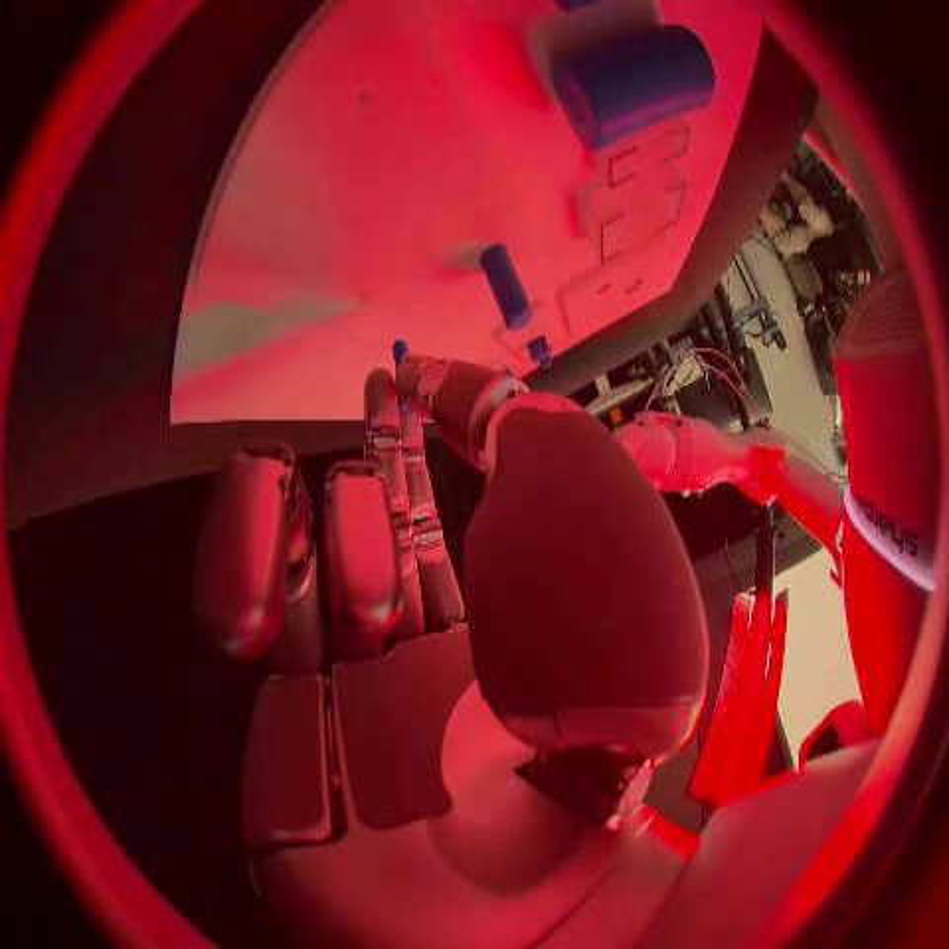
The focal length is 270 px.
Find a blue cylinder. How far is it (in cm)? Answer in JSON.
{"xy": [495, 261], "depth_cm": 13.1}
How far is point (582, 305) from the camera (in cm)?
24.1
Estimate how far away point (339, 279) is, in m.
0.115
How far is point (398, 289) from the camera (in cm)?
14.3
